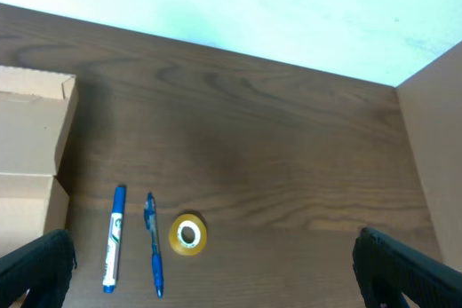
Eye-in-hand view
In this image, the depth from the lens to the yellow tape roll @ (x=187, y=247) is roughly 16.2 inches.
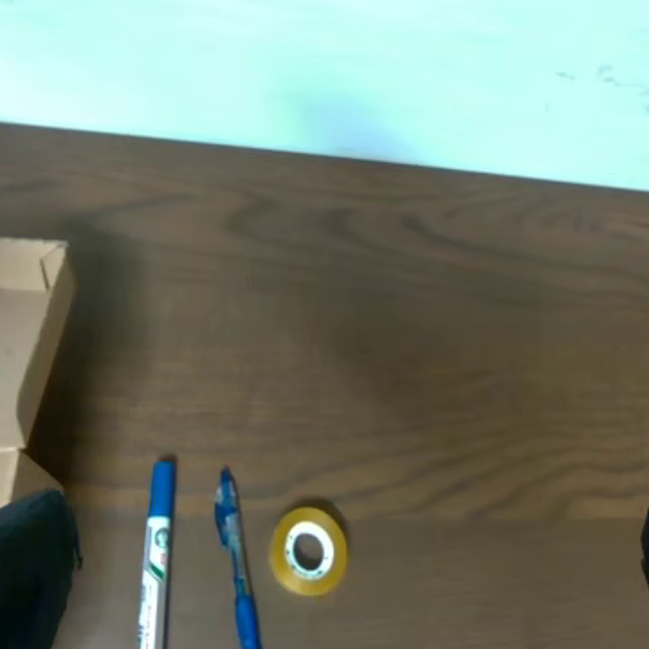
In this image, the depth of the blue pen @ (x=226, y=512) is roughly 16.5 inches.
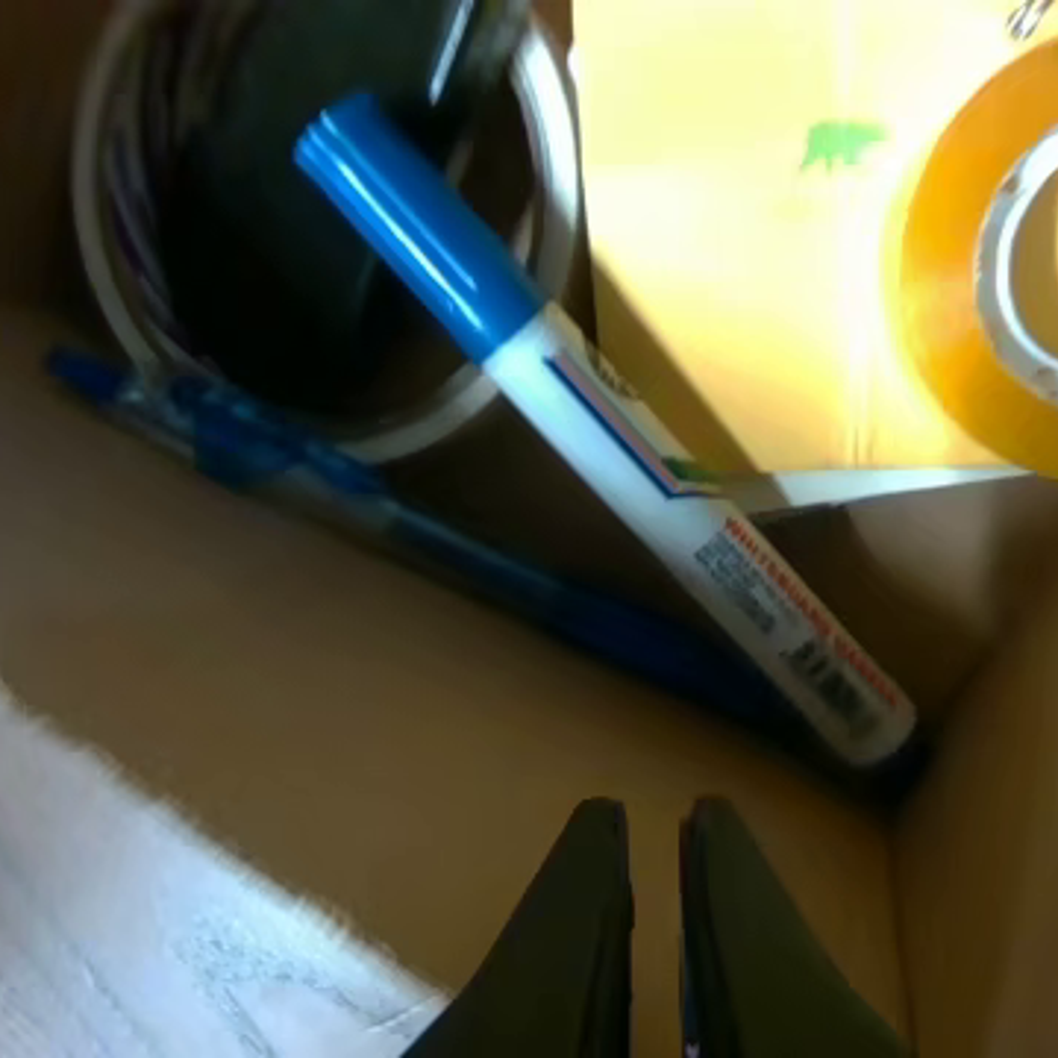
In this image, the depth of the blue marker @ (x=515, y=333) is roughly 5.3 inches.
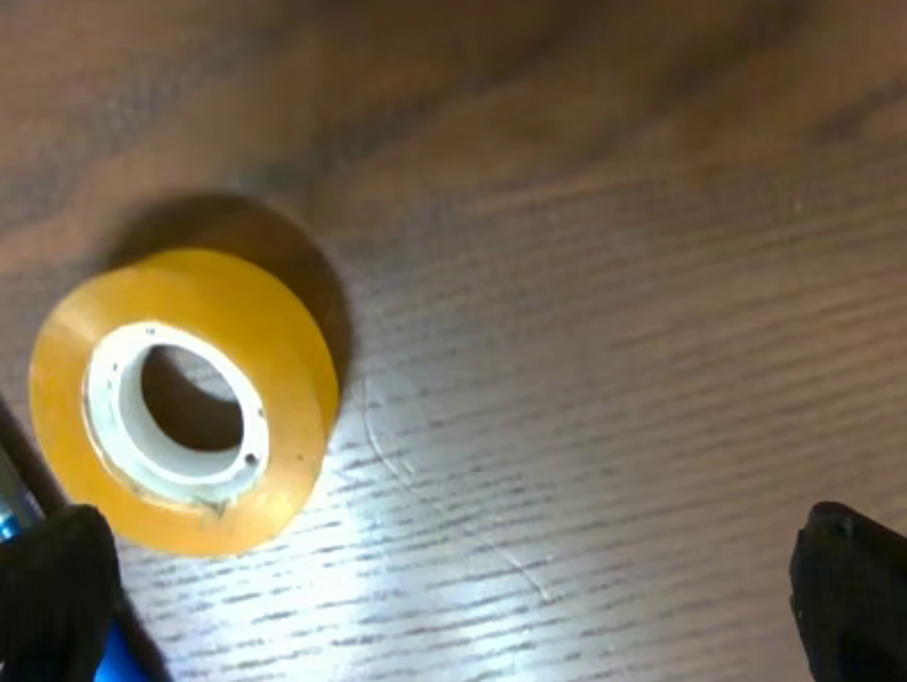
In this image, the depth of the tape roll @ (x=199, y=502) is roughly 5.4 inches.
